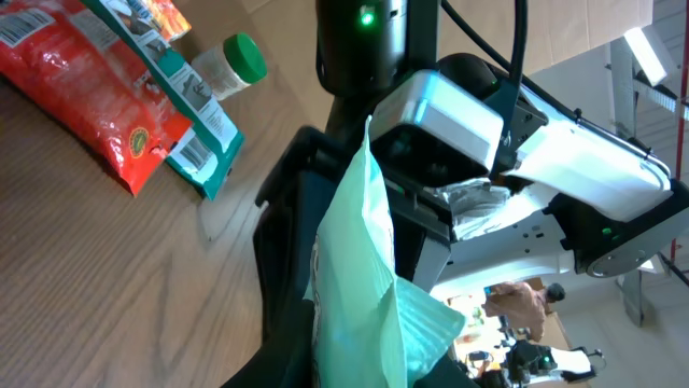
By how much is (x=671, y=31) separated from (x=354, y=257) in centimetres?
359.8

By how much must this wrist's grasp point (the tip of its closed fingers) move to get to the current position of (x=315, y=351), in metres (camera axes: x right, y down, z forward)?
(-0.006, 0.000, -0.019)

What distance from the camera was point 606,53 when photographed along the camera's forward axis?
3.123 m

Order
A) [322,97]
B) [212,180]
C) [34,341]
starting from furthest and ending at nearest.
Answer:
[322,97] > [212,180] > [34,341]

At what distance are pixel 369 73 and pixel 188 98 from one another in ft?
0.986

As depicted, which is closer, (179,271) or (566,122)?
(566,122)

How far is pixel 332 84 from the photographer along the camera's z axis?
8.28 inches

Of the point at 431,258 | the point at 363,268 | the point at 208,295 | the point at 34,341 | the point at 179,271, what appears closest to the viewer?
the point at 363,268

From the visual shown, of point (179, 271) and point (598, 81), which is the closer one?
point (179, 271)

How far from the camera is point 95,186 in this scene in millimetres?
294

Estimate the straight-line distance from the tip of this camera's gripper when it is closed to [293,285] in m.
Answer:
0.043

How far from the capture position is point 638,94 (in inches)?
121.48

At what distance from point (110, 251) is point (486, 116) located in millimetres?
302

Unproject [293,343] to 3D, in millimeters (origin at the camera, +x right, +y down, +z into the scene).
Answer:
(-11, 29, 69)

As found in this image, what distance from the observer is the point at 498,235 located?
408 millimetres

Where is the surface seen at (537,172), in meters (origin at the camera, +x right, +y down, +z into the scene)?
(0.158, -0.018, 0.288)

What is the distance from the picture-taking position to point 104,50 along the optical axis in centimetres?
29.9

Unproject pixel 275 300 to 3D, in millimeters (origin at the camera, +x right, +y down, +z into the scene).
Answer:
(-29, 42, 140)

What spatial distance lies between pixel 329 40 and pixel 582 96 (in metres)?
3.995

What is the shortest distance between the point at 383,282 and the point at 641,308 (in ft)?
16.484

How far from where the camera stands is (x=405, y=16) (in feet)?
0.614

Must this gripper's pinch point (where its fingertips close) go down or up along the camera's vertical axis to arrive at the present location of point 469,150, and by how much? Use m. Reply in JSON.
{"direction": "up", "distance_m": 0.050}

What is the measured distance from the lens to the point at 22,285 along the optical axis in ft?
0.733

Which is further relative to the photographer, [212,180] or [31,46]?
[212,180]

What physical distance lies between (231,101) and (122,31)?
0.223 meters

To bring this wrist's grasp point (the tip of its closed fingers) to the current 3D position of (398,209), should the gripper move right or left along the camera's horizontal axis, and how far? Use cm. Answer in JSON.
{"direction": "right", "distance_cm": 2.7}

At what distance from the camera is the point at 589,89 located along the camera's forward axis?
3.314 m
